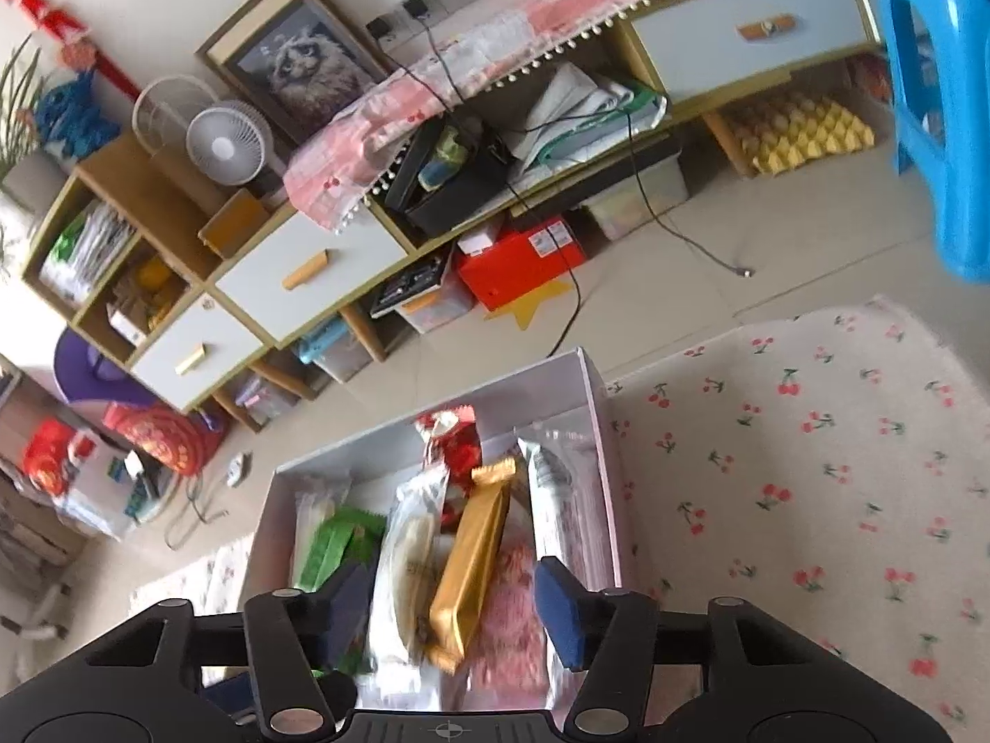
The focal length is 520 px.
Query: Smaller in real life: the gold packet or the box at 521,260?
Result: The gold packet.
Query: With respect to the box at 521,260, what is the relative position of the gold packet at 459,600 along the camera's left/right, up/down and forward/back axes?
Result: 127 millimeters left / 415 millimeters down / 689 millimeters back.
